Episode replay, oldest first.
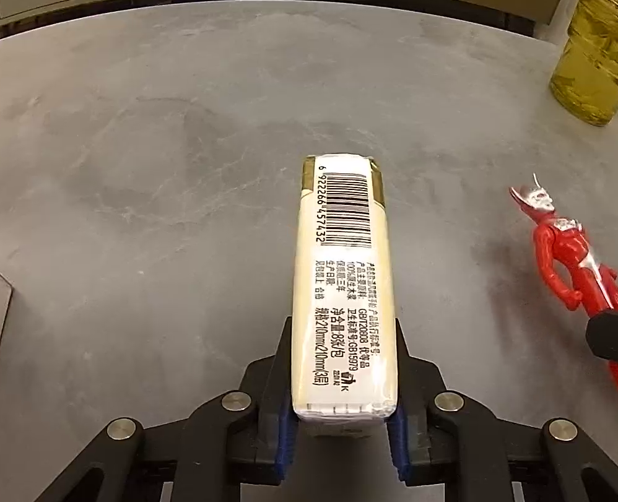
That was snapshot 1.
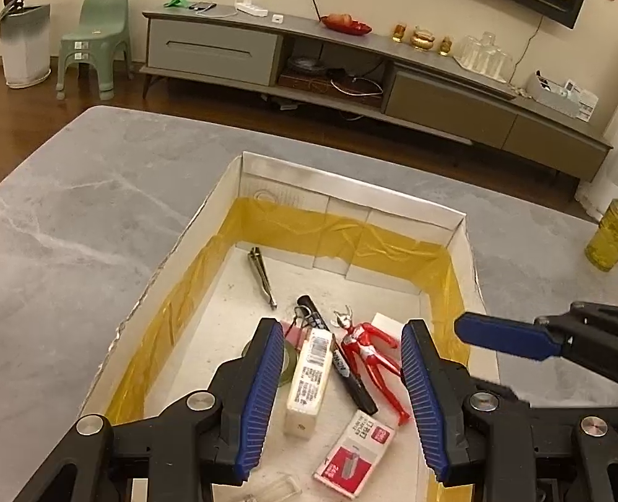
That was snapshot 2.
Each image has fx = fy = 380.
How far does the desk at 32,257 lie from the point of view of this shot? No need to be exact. 35 cm
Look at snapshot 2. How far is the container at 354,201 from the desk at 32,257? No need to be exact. 36 cm
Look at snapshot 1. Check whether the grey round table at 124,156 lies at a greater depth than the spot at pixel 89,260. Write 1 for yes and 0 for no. 1
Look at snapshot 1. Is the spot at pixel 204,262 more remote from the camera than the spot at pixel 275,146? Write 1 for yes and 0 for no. 0
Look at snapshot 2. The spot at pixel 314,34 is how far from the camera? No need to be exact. 134 cm
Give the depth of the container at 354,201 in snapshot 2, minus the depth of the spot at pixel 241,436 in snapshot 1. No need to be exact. 27 cm
